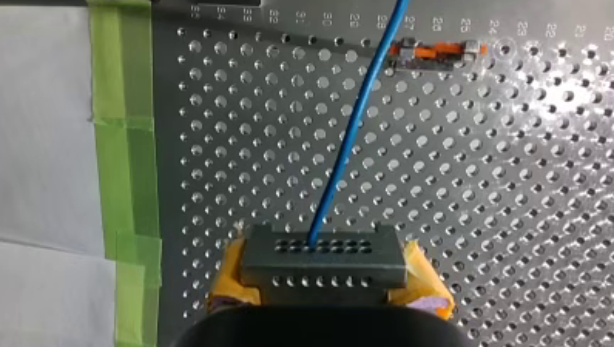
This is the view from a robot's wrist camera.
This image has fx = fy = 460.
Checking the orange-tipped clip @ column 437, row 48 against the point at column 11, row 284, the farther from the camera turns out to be the point at column 11, row 284.
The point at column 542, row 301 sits 0.377 metres from the camera.
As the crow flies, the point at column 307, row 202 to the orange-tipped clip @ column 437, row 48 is 0.211 metres.
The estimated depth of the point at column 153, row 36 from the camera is 0.365 metres.
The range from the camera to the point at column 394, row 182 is 0.369 metres.
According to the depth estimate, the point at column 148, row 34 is 0.365 metres from the camera.
